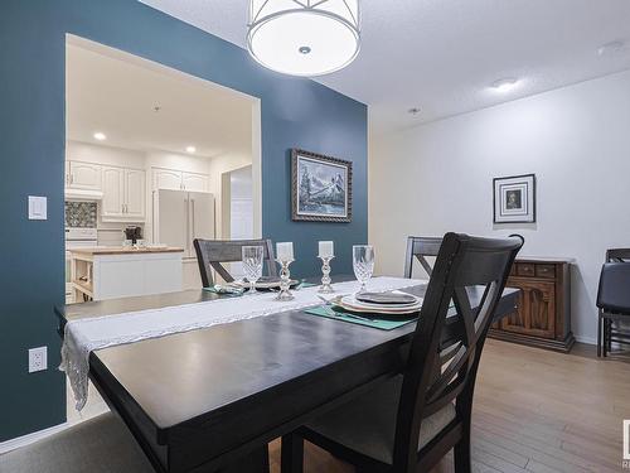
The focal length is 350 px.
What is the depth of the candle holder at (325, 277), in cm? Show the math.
Edges: (325, 256), (326, 293)
Physical size ≈ 17.1 cm
Apparent size = √((326 − 325)² + (293 − 256)²) = 37 px
Distance = focal length × physical size / apparent size = 350 × 17.1 / 37 = 161.8 cm
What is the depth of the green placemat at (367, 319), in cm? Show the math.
Edges: (305, 308), (412, 322)
Physical size ≈ 31.6 cm
Apparent size = √((412 − 305)² + (322 − 308)²) = 108 px
Distance = focal length × physical size / apparent size = 350 × 31.6 / 108 = 102.4 cm
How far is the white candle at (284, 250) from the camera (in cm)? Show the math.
Edges: (284, 241), (284, 261)
Physical size ≈ 8.0 cm
Apparent size = 261 − 241 = 20 px
Distance = focal length × physical size / apparent size = 350 × 8.0 / 20 = 140.0 cm
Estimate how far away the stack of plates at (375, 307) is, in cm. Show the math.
Edges: (329, 301), (423, 301)
Physical size ≈ 30.0 cm
Apparent size = 423 − 329 = 94 px
Distance = focal length × physical size / apparent size = 350 × 30.0 / 94 = 111.7 cm
